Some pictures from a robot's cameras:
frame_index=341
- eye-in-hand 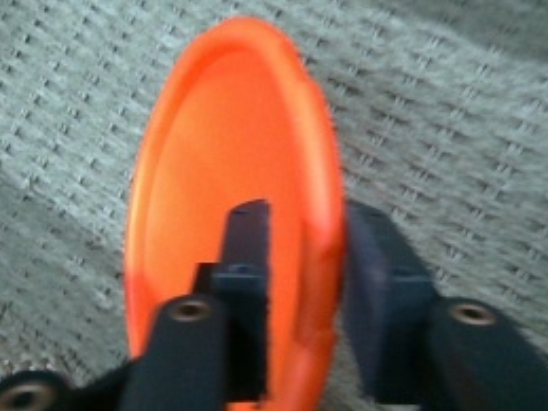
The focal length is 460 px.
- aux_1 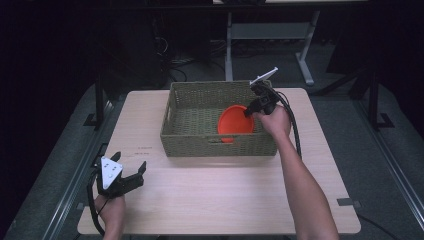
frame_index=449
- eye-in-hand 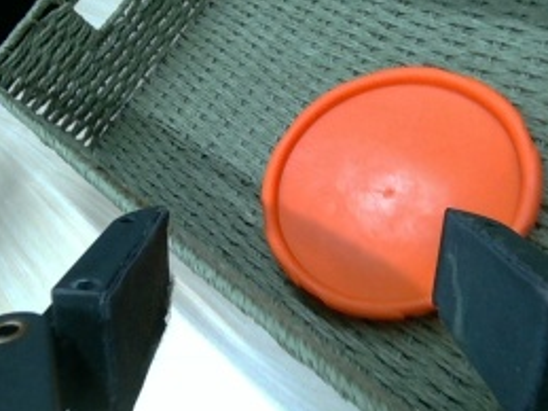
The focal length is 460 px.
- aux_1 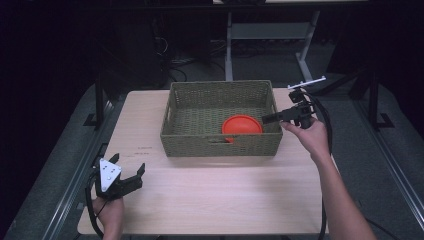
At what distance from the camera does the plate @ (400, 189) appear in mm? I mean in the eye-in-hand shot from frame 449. 258
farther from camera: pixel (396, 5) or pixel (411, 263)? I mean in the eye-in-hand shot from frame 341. pixel (396, 5)
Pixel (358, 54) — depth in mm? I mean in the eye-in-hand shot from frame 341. 219
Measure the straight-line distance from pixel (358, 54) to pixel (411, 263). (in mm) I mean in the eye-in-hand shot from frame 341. 165
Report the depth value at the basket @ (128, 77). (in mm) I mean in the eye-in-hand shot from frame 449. 407
